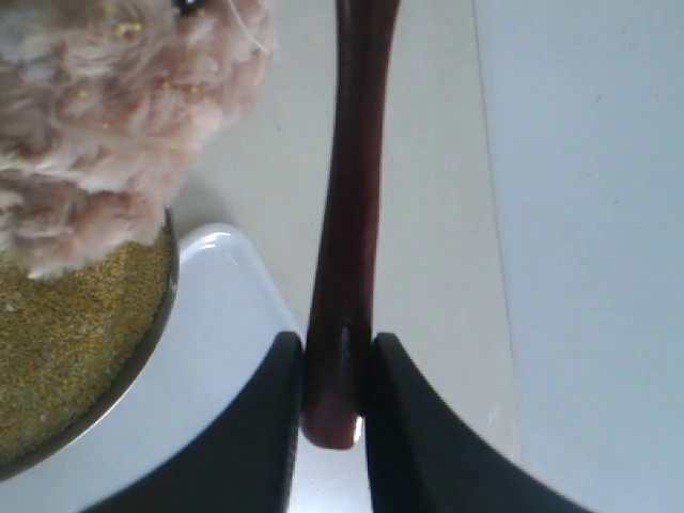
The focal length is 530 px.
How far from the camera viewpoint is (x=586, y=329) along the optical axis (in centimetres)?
58.9

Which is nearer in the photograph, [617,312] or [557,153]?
[557,153]

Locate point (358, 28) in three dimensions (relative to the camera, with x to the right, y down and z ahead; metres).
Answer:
(0.004, -0.042, 0.108)

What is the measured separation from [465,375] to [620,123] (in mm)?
337

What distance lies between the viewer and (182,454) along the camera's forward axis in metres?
0.07

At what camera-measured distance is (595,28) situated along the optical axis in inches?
15.45

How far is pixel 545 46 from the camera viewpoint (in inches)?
16.88

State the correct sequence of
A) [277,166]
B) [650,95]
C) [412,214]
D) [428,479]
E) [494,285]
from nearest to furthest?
1. [428,479]
2. [277,166]
3. [650,95]
4. [412,214]
5. [494,285]

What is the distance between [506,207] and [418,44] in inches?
9.03

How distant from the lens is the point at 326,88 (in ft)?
1.17

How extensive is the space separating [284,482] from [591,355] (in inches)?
24.33

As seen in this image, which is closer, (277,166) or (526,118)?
(277,166)

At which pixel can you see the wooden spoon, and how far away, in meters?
[352, 215], 0.105 meters

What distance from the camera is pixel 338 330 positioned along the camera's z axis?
0.10 m

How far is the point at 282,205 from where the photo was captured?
35.6 cm

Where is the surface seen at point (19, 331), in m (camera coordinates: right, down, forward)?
(-0.123, 0.038, 0.204)

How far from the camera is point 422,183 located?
467 millimetres

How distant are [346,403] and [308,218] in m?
0.28
